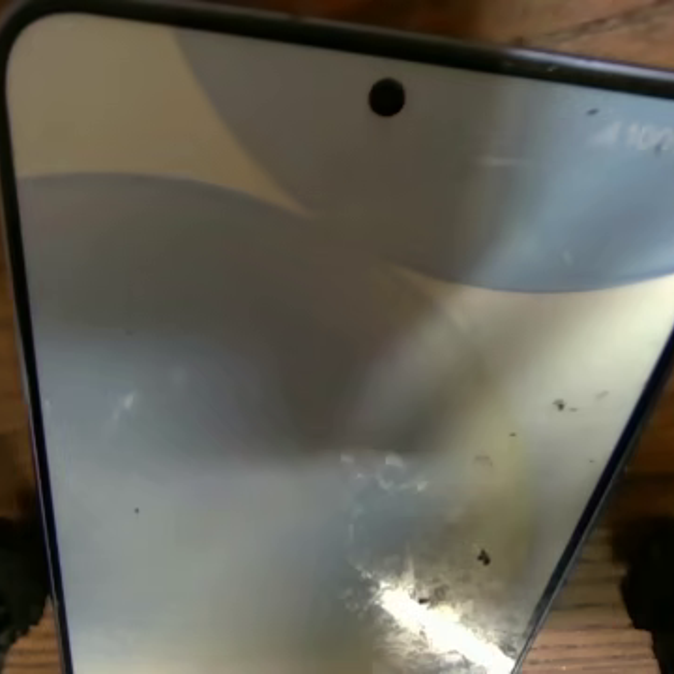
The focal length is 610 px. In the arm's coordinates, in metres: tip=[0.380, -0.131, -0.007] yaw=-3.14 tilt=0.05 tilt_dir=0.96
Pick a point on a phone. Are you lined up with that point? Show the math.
Phone: at (373, 234)
Spot straight below the gripper: (308, 553)
Gap right in the picture ≈ 0.007 m
Gap up in the picture ≈ 0.053 m
Picture right, in the arm's axes = (cos(yaw), sin(yaw)) = (cos(-3.14), sin(-3.14)) = (-1.000, -0.002)
Picture up, in the arm's axes = (-sin(yaw), cos(yaw)) = (0.002, -1.000)
Move = gap right × picture right + gap up × picture up = 0.007 × (-1.000, -0.002) + 0.053 × (0.002, -1.000) = (-0.007, -0.053) m
Goal = tip + move = (0.380, -0.131) + (-0.007, -0.053) = (0.373, -0.184) m
Distance to move = √((-0.007)² + (-0.053)²) = 0.053 m
Lined up (within 0.02 m)? 0.053 ≥ 0.02, so no
